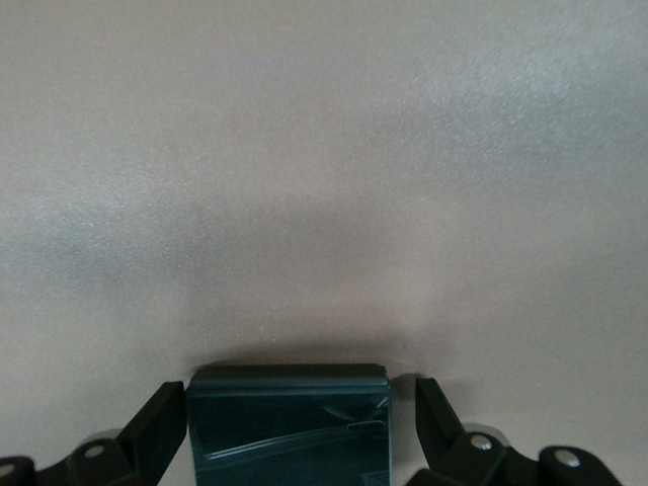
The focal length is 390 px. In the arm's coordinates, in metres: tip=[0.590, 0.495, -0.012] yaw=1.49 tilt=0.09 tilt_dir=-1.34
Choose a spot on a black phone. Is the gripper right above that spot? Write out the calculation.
Black phone: pixel (289, 425)
Going straight down, the gripper lands at: (300, 387)
Error right in the image ~ 0.000 m
Error up in the image ~ 0.002 m
Image right, in the arm's axes = (cos(yaw), sin(yaw)) = (cos(1.49), sin(1.49)) = (0.081, 0.997)
Image up, in the arm's axes = (-sin(yaw), cos(yaw)) = (-0.997, 0.081)
Move = error right * image right + error up * image up = 0.000 * (0.081, 0.997) + 0.002 * (-0.997, 0.081) = (-0.002, 0.000) m
New position = tip + move = (0.590, 0.495) + (-0.002, 0.000) = (0.588, 0.495) m
Length of the move = sqrt((-0.002)**2 + 0.000**2) = 0.002 m
Lined up (within 0.02 m)? 0.002 < 0.02, so yes
